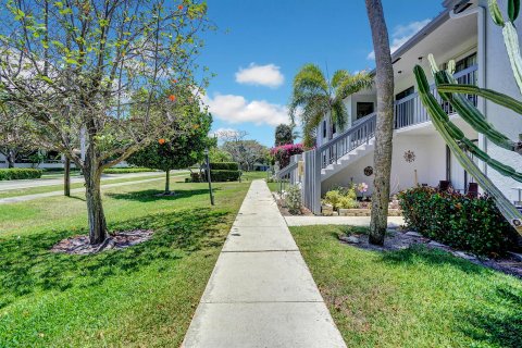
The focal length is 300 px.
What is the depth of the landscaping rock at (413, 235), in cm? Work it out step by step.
Edges: (405, 233), (423, 237)
Physical size ≈ 44.5 cm
Apparent size = √((423 − 405)² + (237 − 233)²) = 18 px
Distance from the camera = focal length × physical size ÷ apparent size = 300 × 44.5 ÷ 18 = 741.7 cm
